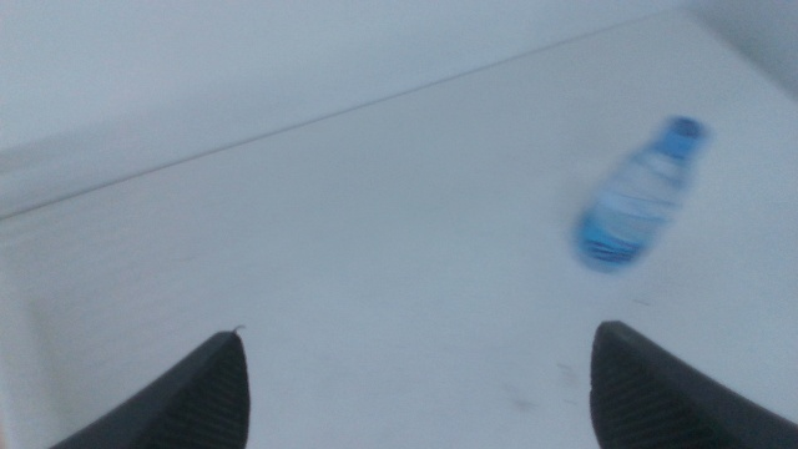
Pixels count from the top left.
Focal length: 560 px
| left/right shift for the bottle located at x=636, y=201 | Right by 18.5cm. |
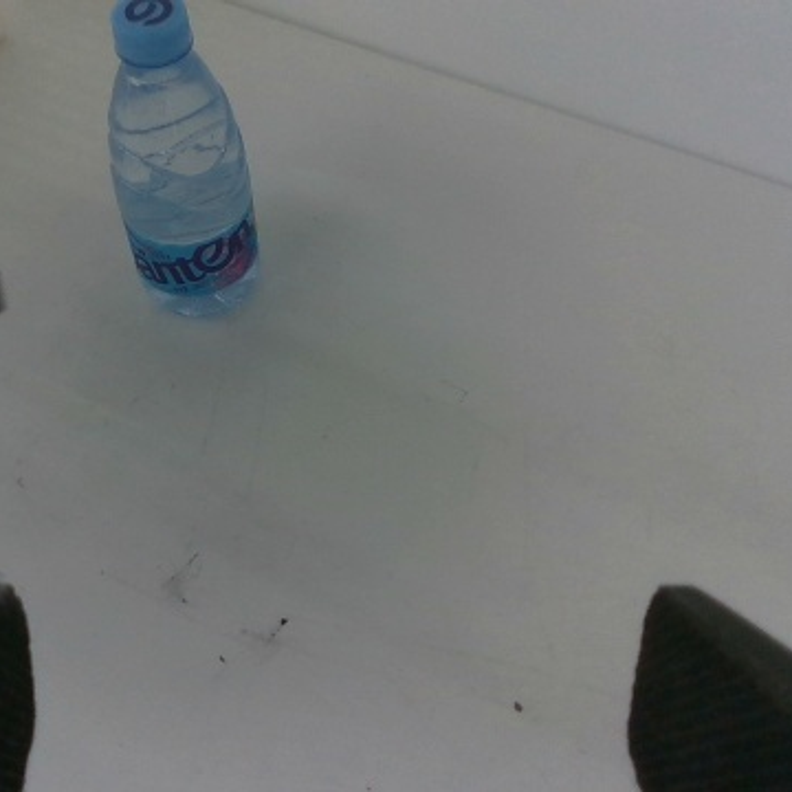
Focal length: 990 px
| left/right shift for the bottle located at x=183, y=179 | Left by 5.0cm. |
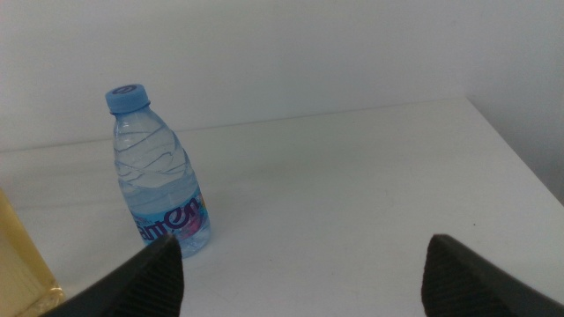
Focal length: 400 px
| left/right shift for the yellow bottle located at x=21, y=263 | Left by 21.8cm. |
